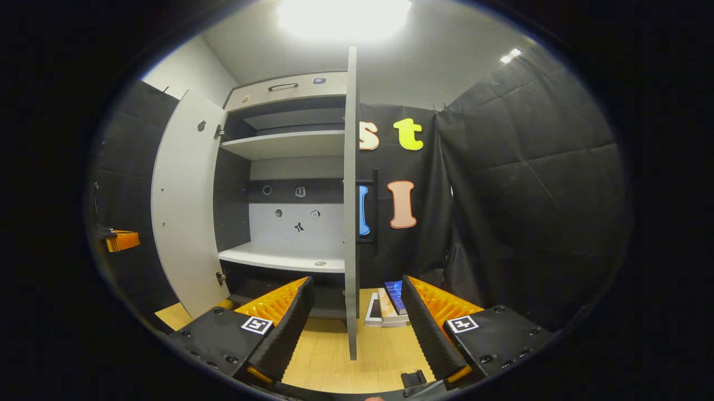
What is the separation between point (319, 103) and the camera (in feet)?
1.67

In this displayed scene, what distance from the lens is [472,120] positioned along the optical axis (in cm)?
73.0

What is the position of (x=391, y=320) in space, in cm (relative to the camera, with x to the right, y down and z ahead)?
(12.7, 49.9, 54.1)

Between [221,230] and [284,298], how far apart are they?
59.0 cm

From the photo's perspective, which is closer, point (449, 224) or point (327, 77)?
point (327, 77)

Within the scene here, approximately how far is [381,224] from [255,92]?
95.5 centimetres

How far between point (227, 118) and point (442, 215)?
4.021 feet

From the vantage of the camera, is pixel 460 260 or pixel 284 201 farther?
pixel 460 260

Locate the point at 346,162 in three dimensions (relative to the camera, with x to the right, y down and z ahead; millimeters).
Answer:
(-15, -63, 231)

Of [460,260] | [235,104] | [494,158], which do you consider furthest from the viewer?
[460,260]

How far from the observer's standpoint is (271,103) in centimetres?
44.8

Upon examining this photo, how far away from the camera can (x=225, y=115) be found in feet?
1.37

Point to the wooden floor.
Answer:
(326,356)

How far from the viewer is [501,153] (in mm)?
576

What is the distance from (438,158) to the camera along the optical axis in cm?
106.4

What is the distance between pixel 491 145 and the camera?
632mm

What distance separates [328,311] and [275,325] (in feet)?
1.96

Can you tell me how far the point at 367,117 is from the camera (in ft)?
3.53
